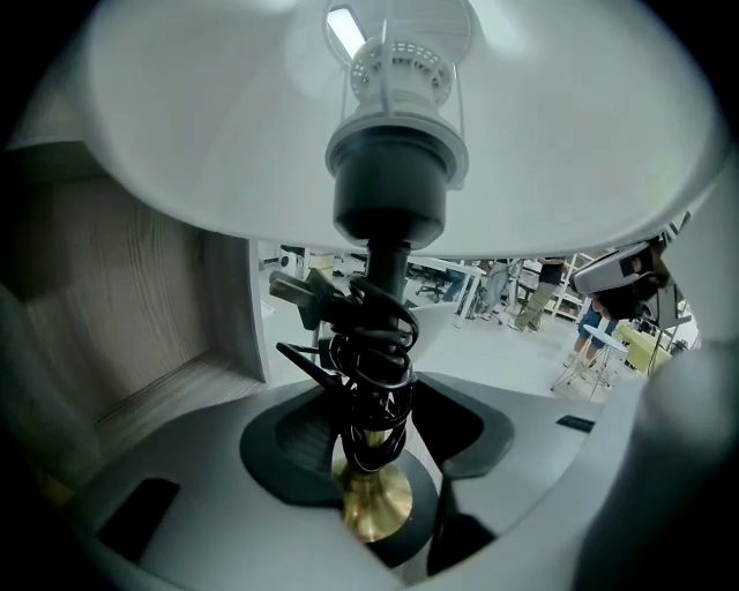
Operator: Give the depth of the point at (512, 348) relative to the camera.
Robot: Close to 184.4 cm.
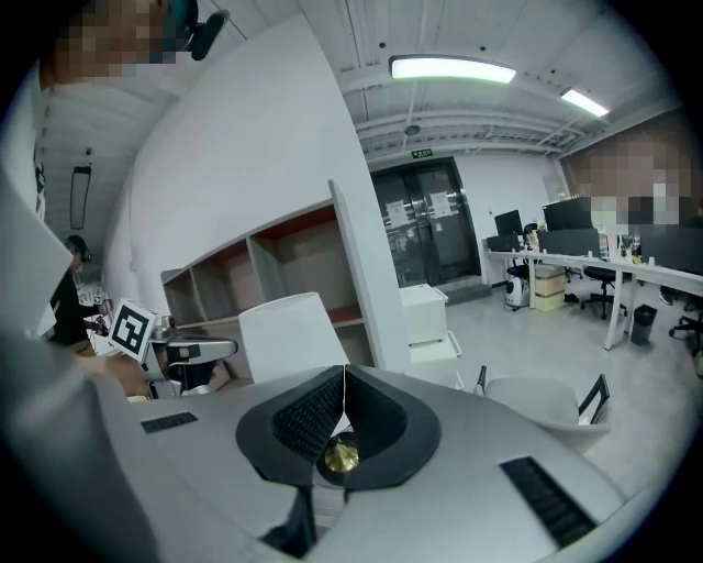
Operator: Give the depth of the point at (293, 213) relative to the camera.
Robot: Close to 37.5 cm.
